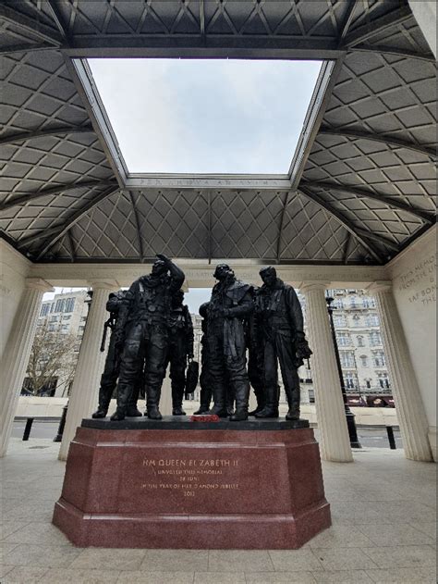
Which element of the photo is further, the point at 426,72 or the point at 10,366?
the point at 10,366

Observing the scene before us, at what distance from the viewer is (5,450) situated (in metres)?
10.6

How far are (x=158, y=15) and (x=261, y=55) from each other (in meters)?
2.23

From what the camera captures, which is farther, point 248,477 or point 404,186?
point 404,186

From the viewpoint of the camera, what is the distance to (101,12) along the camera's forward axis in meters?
5.89

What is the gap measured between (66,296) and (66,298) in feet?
2.18

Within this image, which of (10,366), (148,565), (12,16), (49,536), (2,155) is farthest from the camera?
(10,366)

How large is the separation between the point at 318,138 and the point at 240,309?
6.61 metres

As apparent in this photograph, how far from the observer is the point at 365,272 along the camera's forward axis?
13133mm

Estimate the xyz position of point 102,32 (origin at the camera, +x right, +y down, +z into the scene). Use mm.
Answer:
(-2419, -5355, 6148)

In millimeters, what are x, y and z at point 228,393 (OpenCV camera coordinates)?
(186, 1950, 5699)

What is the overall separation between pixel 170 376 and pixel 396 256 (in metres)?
10.8

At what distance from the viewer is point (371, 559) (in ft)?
11.2

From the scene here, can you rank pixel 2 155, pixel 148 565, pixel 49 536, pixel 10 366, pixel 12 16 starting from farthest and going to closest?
1. pixel 10 366
2. pixel 2 155
3. pixel 12 16
4. pixel 49 536
5. pixel 148 565

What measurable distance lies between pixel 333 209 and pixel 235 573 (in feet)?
38.0

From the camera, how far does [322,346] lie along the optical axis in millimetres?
12062

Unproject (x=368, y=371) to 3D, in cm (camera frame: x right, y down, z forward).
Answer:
(2549, 1357, 5075)

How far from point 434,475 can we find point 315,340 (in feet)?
17.9

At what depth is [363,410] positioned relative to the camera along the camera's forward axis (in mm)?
23562

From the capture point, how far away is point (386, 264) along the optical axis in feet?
42.7

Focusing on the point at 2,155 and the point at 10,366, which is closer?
the point at 2,155

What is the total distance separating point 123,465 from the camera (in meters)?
3.99

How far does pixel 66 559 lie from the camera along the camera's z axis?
10.9ft
